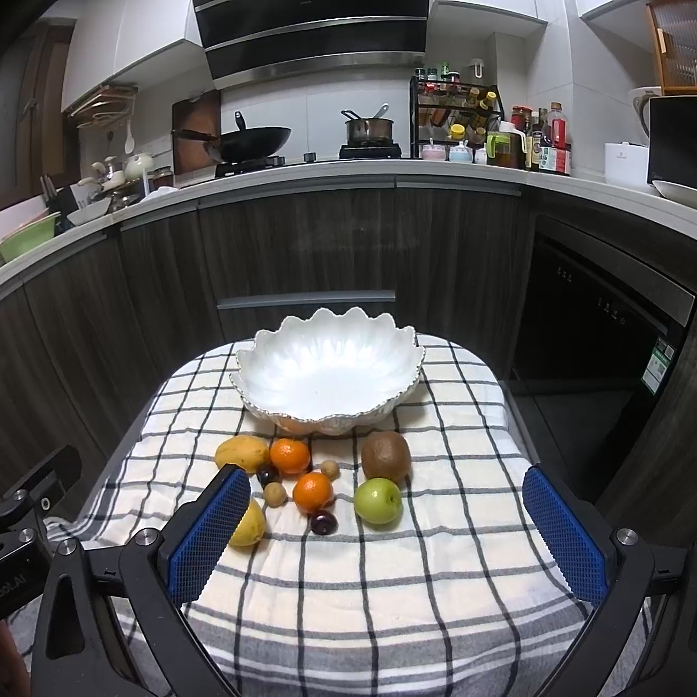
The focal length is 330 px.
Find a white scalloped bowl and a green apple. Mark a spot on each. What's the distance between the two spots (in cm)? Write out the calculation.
White scalloped bowl: pixel (331, 373), depth ≈ 54.0 cm
Green apple: pixel (376, 497), depth ≈ 30.8 cm
Difference in the image plane ≈ 14.2 cm
Depth difference = 54.0 - 30.8 = 23.2 cm
Total distance = √(difference in the image plane² + depth difference²) = √(14.2² + 23.2²) = 27.2 cm
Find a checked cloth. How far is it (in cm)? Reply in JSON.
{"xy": [456, 601], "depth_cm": 24.7}
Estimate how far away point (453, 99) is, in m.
0.91
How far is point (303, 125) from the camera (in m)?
1.12
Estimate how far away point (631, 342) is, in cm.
46.1
